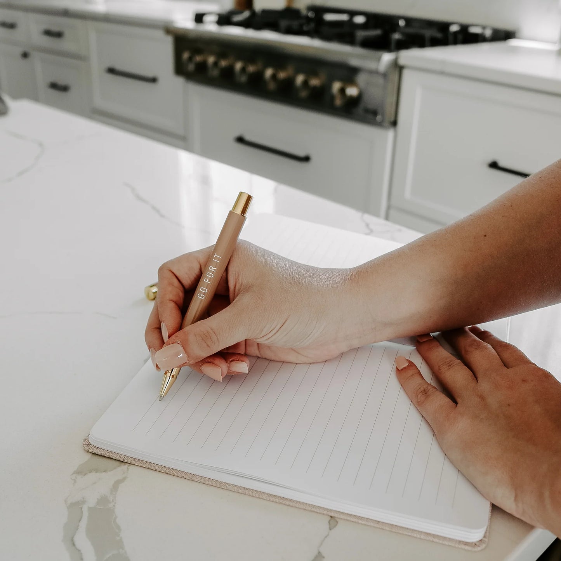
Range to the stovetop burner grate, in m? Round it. The depth of the stovetop burner grate is 2.8 meters.
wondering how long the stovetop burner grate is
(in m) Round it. Physically, the stovetop burner grate is about 1.0 meters in length.
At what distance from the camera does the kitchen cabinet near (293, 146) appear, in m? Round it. From the lens, the kitchen cabinet near (293, 146) is about 2.8 meters away.
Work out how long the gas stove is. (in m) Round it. At its longest, the gas stove measures roughly 1.0 meters.
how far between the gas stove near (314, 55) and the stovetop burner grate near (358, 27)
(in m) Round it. The distance from the gas stove near (314, 55) to the stovetop burner grate near (358, 27) is 0.3 meters.
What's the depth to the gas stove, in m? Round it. The gas stove lies at roughly 2.6 meters from the camera.
